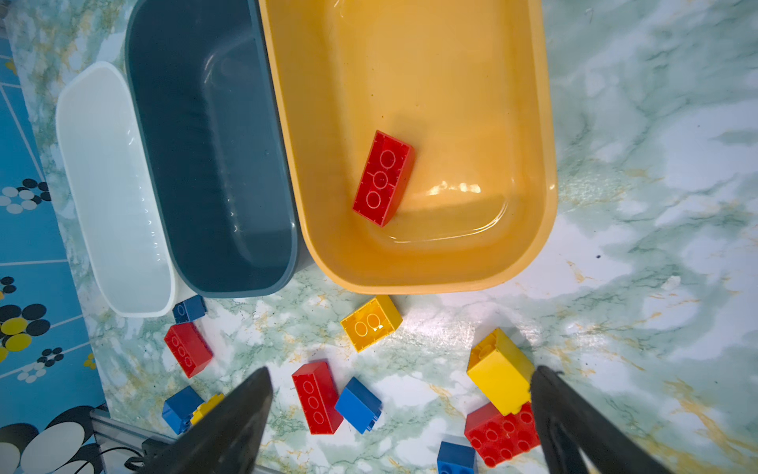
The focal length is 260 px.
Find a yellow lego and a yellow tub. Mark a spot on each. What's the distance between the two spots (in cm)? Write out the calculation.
Yellow lego: pixel (501, 369), depth ≈ 18.9 cm
Yellow tub: pixel (430, 71), depth ≈ 20.4 cm
Difference in the image plane ≈ 21.2 cm
Depth difference = 20.4 − 18.9 = 1.5 cm
Distance = √(difference in the image plane² + depth difference²) = √(21.2² + 1.5²) = 21.3 cm
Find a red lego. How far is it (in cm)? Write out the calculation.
Location: (391, 160)
Edges: (371, 220), (397, 140)
Apparent size = √((397 − 371)² + (220 − 140)²) = 84 px
True size ≈ 6.2 cm
Distance = focal length × true size / apparent size = 260 × 6.2 / 84 = 19.2 cm
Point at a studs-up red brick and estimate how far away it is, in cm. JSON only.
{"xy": [501, 437], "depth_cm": 8.4}
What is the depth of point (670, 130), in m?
0.161
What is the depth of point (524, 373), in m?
0.189
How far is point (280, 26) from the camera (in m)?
0.185
